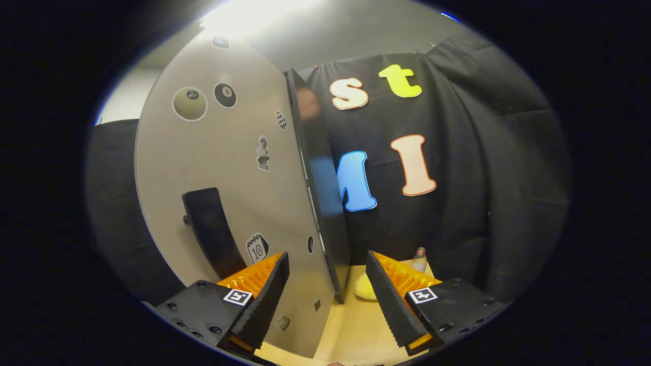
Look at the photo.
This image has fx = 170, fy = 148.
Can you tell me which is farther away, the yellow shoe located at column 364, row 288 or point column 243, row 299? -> The yellow shoe located at column 364, row 288
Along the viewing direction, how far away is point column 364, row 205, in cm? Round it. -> About 78 centimetres
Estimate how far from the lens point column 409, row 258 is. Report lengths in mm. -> About 759 millimetres
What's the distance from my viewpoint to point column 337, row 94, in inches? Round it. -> About 30 inches
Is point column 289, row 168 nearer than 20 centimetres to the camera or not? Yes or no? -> No
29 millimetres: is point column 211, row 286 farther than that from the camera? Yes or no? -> Yes
